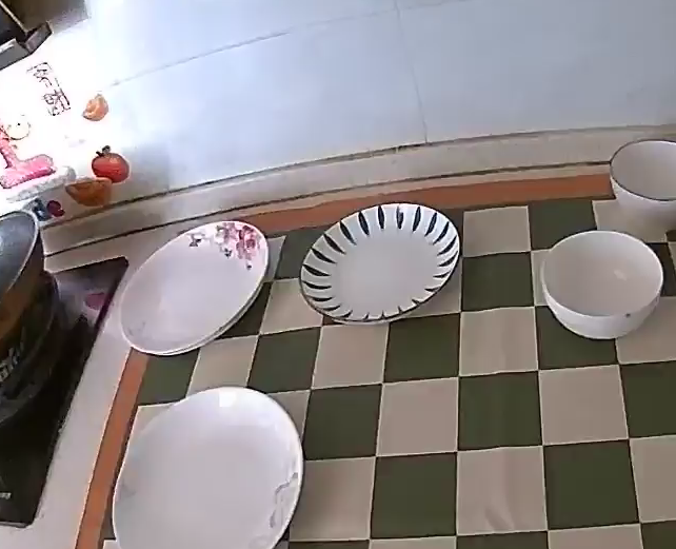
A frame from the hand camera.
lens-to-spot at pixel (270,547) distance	49.9 centimeters
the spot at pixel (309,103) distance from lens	76.9 centimeters
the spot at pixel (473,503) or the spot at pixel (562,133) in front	the spot at pixel (473,503)
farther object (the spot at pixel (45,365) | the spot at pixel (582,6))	the spot at pixel (45,365)
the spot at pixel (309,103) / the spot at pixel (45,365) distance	45.3 centimeters
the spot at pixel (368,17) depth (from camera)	67.4 centimeters
